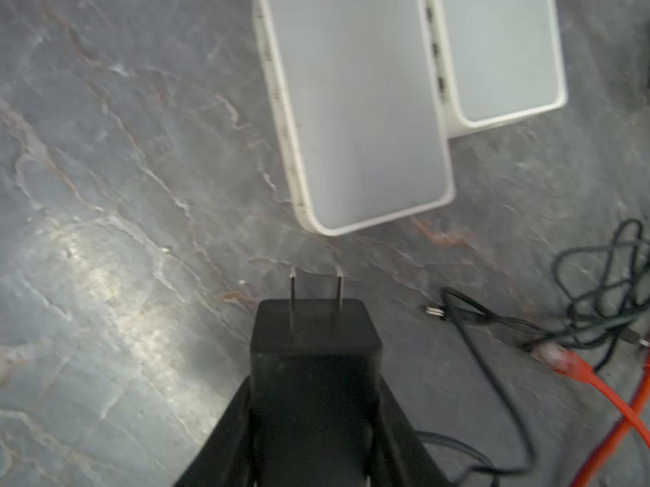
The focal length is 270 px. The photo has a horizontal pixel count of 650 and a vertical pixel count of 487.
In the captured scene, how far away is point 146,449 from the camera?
114mm

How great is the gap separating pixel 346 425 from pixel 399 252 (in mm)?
89

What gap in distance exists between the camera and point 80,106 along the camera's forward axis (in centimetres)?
9.8

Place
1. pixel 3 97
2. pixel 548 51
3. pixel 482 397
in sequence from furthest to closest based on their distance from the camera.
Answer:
pixel 482 397, pixel 548 51, pixel 3 97

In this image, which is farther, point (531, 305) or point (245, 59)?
point (531, 305)

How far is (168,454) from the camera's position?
11.7 centimetres

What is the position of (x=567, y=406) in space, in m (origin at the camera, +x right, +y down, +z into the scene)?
(0.160, 0.101, 0.194)

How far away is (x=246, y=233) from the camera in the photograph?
0.396 feet

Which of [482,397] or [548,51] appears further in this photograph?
[482,397]

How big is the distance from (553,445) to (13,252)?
0.306m

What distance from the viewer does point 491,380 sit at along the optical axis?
172 mm

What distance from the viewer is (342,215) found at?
11.2 centimetres

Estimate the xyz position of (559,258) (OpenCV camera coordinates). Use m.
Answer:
(0.148, 0.009, 0.183)

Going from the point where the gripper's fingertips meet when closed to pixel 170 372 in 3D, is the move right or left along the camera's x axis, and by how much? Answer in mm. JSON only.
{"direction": "left", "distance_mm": 60}

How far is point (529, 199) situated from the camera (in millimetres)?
172

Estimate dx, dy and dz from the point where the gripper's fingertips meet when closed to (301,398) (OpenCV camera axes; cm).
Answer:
(0.0, -1.0, -2.5)

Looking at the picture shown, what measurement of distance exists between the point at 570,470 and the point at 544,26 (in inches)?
10.14

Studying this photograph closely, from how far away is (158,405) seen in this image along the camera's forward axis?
114mm

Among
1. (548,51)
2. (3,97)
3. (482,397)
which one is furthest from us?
(482,397)

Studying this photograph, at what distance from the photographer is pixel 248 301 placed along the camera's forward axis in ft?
0.403

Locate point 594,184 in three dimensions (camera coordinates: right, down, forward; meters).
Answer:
(0.177, -0.037, 0.189)

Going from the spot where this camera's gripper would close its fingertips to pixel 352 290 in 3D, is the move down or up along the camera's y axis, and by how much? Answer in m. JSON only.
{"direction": "up", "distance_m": 0.026}

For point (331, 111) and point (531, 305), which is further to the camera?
point (531, 305)

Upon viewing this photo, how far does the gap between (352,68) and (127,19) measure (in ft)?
0.296

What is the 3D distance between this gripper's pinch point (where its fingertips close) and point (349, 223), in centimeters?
6.0

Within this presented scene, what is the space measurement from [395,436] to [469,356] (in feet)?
0.396

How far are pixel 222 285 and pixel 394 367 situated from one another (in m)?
0.098
